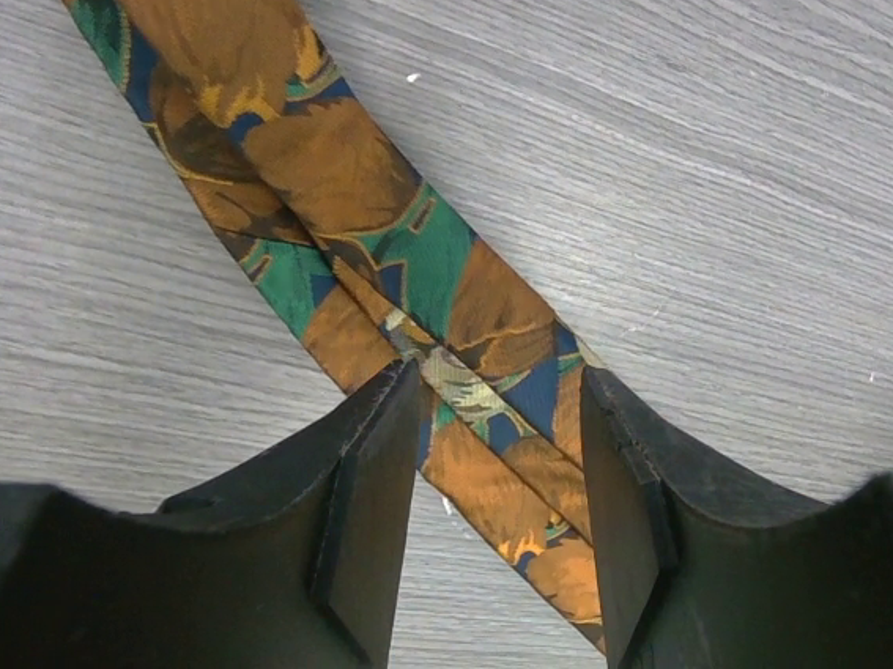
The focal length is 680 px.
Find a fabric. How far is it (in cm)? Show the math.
Position in the image: (381, 279)
Endpoints: (273, 309), (430, 186)
Apparent span = sqrt((430 - 273)^2 + (309 - 186)^2) = 199 px
True span: about 5.5 cm
Depth = focal length * true span / apparent span = 680 * 5.5 / 199 = 18.8 cm
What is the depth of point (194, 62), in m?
0.16
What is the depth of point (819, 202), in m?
0.23
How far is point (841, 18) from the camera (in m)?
0.21
